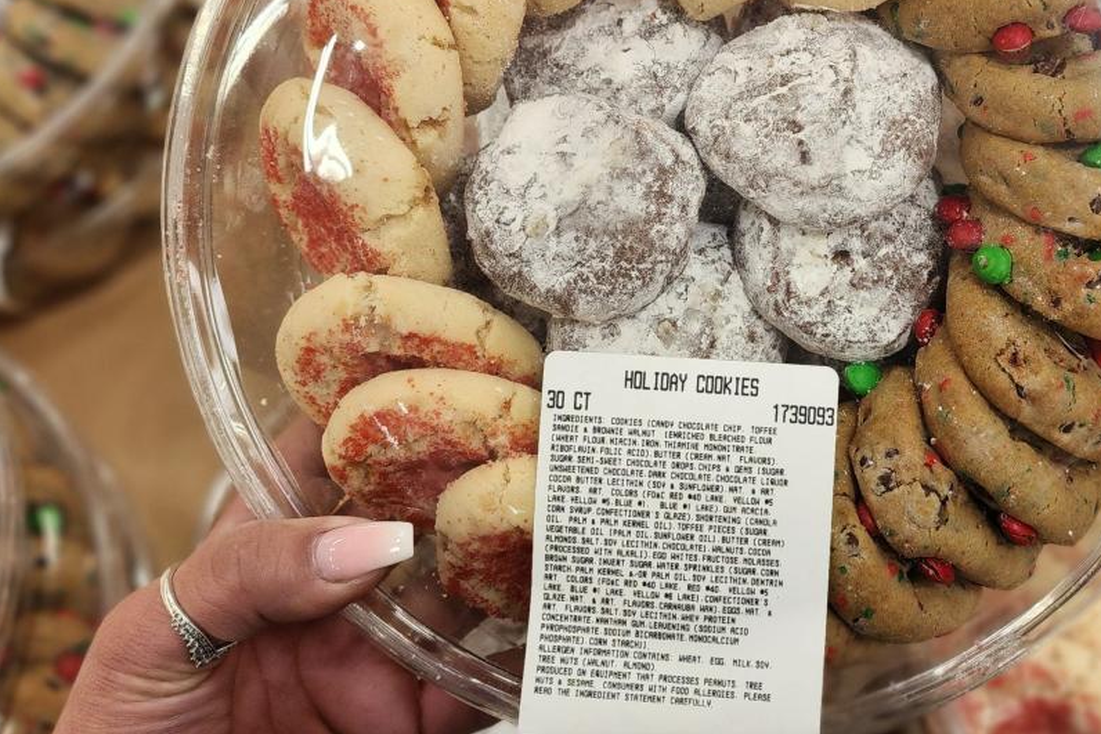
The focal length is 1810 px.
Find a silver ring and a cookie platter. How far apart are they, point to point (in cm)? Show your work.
Silver ring: pixel (191, 631), depth ≈ 44.3 cm
Cookie platter: pixel (713, 147), depth ≈ 44.0 cm
Offset across the image ≈ 17.4 cm
Depth offset = 44.3 − 44.0 = 0.3 cm
Straight-line distance = √(offset across the image² + depth offset²) = √(17.4² + 0.3²) = 17.4 cm
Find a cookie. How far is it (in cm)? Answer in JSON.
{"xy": [390, 336], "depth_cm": 42.9}
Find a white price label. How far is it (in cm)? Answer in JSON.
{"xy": [679, 560], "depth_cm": 42.2}
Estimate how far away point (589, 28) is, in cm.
45.8
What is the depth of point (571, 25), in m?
0.459
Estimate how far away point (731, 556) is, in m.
0.423
